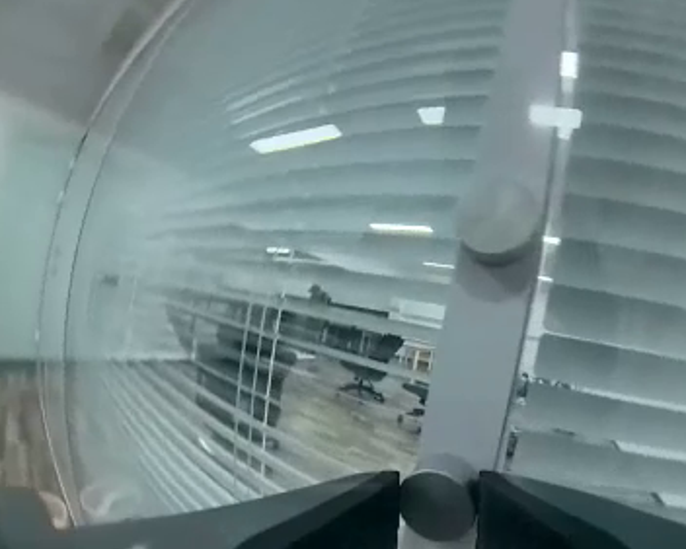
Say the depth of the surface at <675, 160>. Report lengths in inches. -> That's 3.1 in.
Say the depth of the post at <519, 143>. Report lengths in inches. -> That's 4.6 in.
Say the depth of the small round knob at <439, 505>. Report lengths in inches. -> That's 3.3 in.
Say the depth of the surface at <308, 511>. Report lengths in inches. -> That's 2.4 in.
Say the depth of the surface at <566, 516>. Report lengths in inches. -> That's 1.6 in.
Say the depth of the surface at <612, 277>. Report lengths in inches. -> That's 3.5 in.
